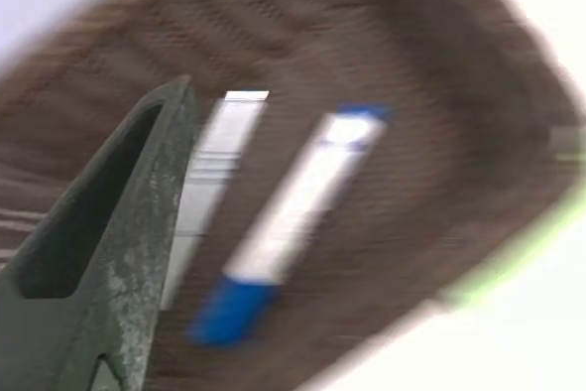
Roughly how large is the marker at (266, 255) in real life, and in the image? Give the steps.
Real span ≈ 15.6 cm
Edges: (208, 345), (364, 106)
Span in pixels = sqrt((364 - 208)^2 + (345 - 106)^2) = 285 px
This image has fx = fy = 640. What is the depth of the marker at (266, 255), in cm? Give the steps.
Distance from the camera = focal length * real span / span in pixels = 640 * 15.6 / 285 = 35.0 cm
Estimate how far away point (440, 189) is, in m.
0.334
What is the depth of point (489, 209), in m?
0.246
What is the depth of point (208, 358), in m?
0.342
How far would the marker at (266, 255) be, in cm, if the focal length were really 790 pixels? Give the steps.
Distance from the camera = focal length * real span / span in pixels = 790 * 15.6 / 285 = 43.2 cm
